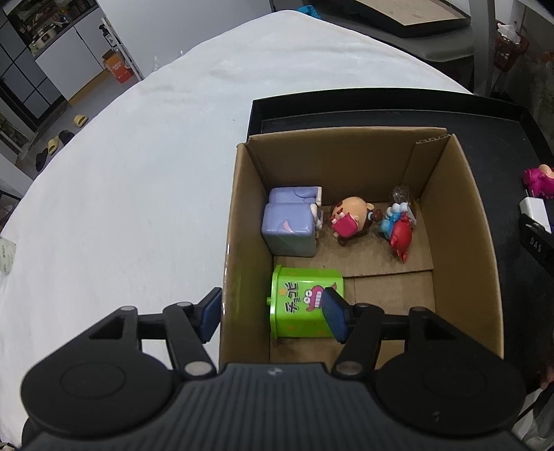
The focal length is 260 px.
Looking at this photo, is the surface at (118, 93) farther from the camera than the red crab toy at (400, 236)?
Yep
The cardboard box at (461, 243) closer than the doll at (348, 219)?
Yep
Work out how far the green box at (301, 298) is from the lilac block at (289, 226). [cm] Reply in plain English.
I'd say 5.1 cm.
